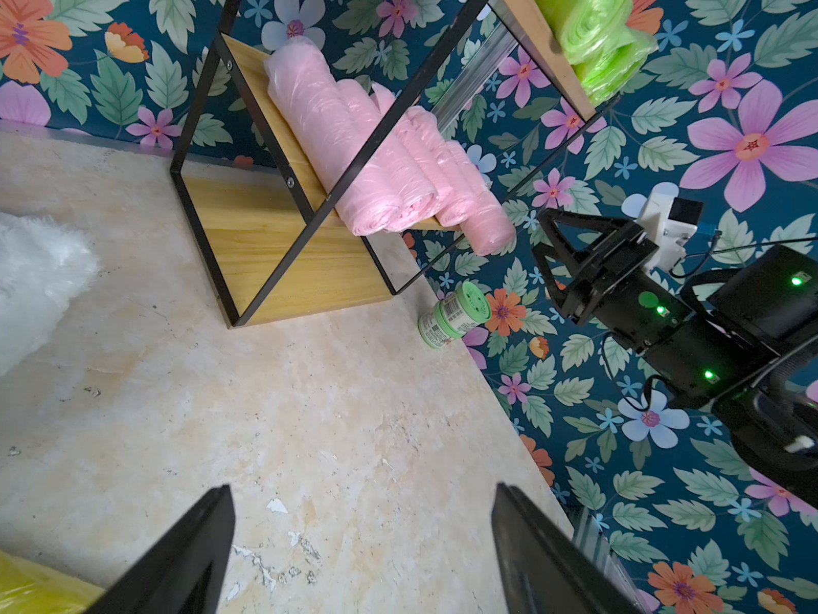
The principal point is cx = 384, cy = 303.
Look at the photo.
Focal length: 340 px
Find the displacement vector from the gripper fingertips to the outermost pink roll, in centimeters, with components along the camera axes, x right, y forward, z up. 14.0, 32.3, 14.3
